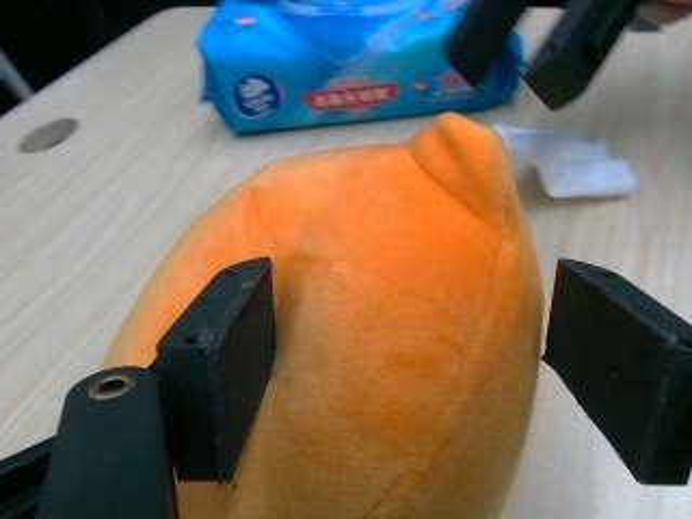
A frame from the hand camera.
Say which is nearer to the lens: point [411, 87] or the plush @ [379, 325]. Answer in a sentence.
Out of point [411, 87] and the plush @ [379, 325], closest to the camera is the plush @ [379, 325].

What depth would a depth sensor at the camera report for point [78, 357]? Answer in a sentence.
Judging by eye, point [78, 357] is 23.7 cm from the camera.

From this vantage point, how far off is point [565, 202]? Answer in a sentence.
Point [565, 202] lies at roughly 23.8 cm from the camera.

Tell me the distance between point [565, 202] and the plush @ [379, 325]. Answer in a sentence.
The distance from point [565, 202] to the plush @ [379, 325] is 18.8 cm.

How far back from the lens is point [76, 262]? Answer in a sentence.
Point [76, 262] has a depth from the camera of 28.6 cm.

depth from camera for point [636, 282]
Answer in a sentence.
Seen from the camera, point [636, 282] lies at a depth of 19.9 cm.

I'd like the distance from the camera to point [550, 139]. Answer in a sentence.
Relative to the camera, point [550, 139] sits at a depth of 21.1 cm.

